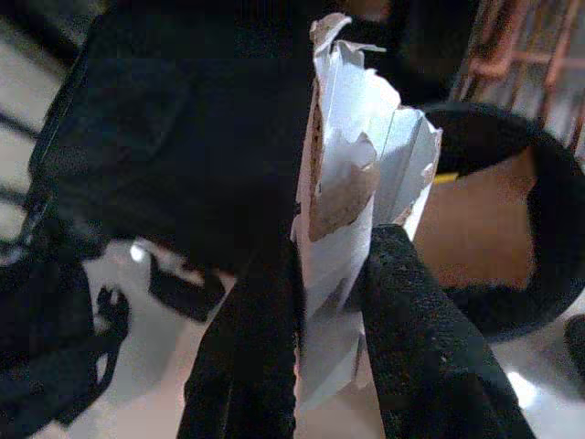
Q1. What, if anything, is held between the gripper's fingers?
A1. The gripper is holding a torn piece of white cardboard.

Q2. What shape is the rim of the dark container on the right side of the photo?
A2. Round

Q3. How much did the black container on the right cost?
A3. Can't tell from the photo

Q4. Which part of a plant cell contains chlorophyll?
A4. The chloroplasts

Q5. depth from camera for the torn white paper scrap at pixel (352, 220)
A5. Approximately 7.1 centimeters.

